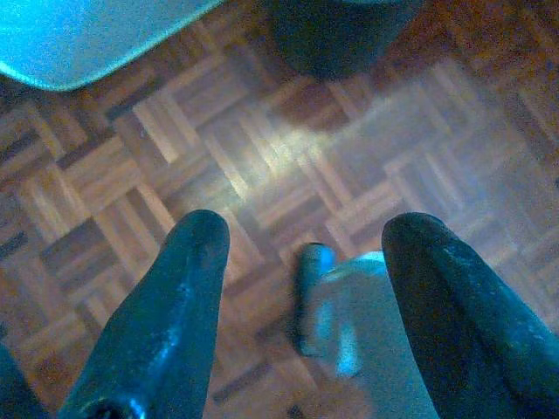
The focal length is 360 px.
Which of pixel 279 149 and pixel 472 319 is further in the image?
pixel 279 149

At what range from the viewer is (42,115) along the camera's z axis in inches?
25.40

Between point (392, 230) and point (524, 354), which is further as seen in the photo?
point (392, 230)

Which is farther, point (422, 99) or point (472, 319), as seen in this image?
point (422, 99)

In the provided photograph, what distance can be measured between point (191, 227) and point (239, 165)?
571 millimetres

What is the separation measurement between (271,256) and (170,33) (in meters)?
0.443

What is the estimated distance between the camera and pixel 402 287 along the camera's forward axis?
92mm

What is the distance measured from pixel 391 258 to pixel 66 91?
711 millimetres

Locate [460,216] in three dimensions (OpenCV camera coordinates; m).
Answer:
(0.340, 0.008, 0.650)

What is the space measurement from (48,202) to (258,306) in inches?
16.76

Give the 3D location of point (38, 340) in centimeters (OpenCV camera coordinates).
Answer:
(-43.1, 23.3, 63.7)

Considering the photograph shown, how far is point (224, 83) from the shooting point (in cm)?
64.7

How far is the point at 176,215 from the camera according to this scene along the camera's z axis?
0.646 m

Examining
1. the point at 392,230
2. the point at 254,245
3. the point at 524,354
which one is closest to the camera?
the point at 524,354

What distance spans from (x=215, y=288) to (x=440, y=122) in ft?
2.216

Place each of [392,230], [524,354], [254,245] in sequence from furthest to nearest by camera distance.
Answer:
[254,245]
[392,230]
[524,354]

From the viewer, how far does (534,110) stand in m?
0.653

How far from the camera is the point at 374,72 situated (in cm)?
64.4

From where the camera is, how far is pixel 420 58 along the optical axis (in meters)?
0.645

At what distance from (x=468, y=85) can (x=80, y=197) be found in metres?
0.745

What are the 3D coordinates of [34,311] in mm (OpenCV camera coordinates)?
(-439, 179, 638)

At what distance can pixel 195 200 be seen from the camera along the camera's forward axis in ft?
2.119

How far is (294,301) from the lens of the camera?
646 millimetres
